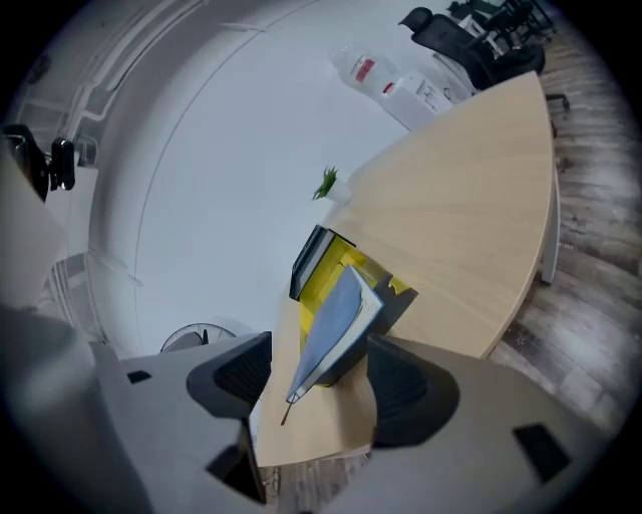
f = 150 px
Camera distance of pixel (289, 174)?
Depth: 87.4 cm.
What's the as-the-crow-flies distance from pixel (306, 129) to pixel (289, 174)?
Roughly 32.8 cm in a straight line.
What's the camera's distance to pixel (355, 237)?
39.6 cm or so.
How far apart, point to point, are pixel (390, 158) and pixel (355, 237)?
Approximately 30.7 cm.
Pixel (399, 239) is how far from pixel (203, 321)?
Close to 153.6 cm.
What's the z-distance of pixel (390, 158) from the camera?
41.9 cm, roughly.
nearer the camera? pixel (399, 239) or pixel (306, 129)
Pixel (399, 239) sits closer.
